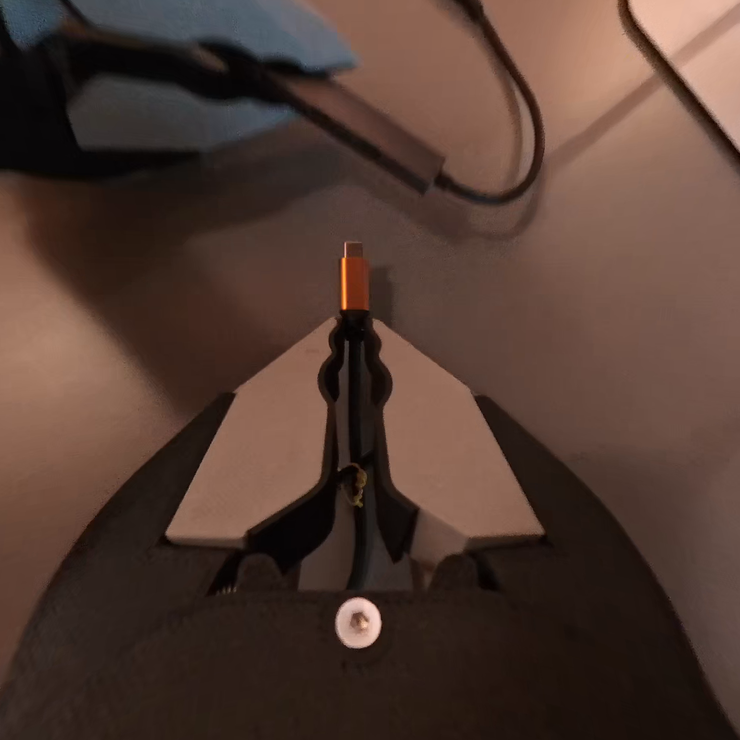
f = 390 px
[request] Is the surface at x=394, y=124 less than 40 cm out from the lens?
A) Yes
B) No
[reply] A
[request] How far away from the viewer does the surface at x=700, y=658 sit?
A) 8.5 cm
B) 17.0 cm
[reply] B
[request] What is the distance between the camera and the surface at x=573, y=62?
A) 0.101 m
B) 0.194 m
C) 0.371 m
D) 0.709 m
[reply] B
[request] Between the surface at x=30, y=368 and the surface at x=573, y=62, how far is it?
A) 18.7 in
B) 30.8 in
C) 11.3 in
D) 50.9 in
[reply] C
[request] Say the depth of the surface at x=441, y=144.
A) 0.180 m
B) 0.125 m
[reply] A
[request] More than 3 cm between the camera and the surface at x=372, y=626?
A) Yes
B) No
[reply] A
